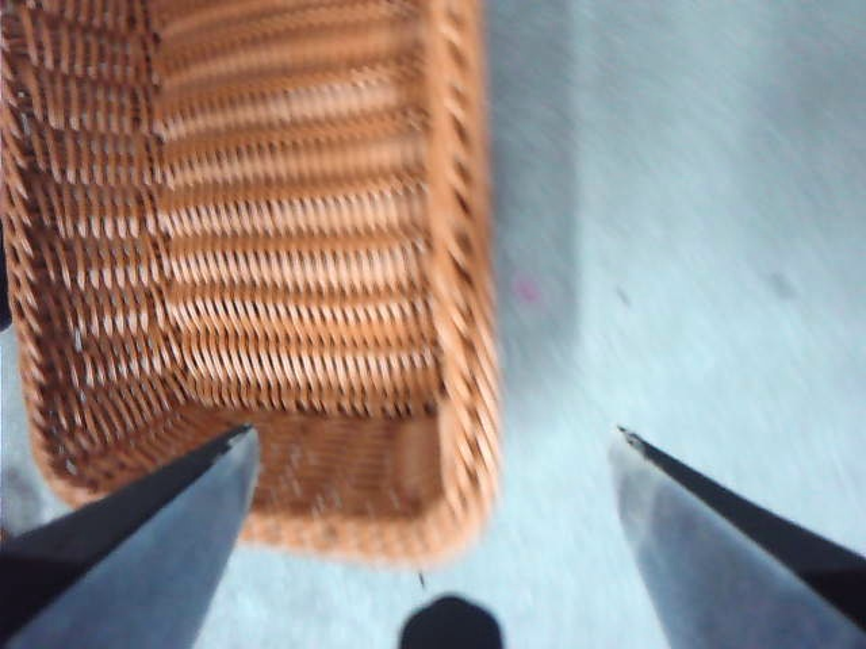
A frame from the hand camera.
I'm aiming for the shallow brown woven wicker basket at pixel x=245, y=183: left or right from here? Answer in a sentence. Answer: Relative to the gripper, the shallow brown woven wicker basket at pixel x=245, y=183 is on the left.
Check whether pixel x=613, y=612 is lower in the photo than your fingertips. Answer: Yes.
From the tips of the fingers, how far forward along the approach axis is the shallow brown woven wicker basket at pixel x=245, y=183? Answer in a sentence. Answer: To be level with the shallow brown woven wicker basket at pixel x=245, y=183, the gripper must still advance 15.4 centimeters.
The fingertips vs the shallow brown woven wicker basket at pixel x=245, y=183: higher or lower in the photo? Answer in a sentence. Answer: In the photo, the fingertips appear lower than the shallow brown woven wicker basket at pixel x=245, y=183.
